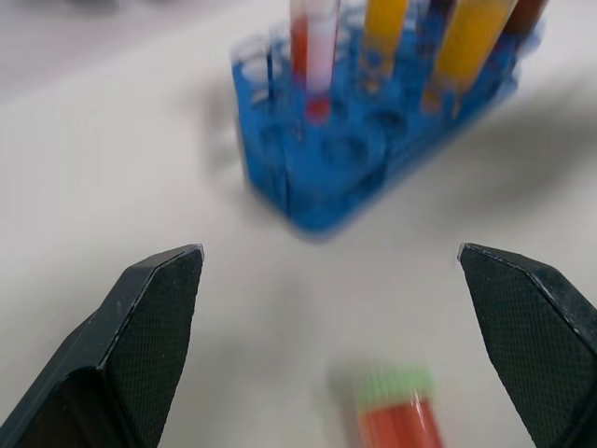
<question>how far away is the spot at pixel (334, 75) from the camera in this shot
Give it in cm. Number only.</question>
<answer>25.4</answer>
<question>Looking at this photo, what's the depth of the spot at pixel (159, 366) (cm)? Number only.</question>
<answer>7.1</answer>
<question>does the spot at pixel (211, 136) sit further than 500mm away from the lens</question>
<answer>No</answer>
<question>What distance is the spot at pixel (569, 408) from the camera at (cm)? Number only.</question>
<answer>6.2</answer>
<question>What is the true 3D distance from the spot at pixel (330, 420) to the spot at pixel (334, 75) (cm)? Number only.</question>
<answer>21.1</answer>
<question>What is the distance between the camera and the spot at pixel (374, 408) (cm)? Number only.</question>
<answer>14.8</answer>
